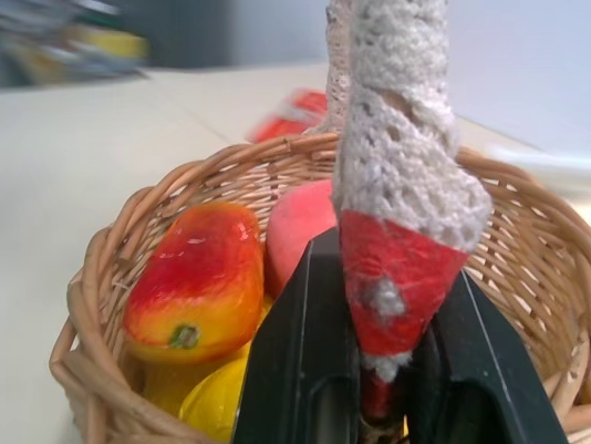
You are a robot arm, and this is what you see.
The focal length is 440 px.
### check: width of the mango at <194, 305> < 3 centimeters?
Nope

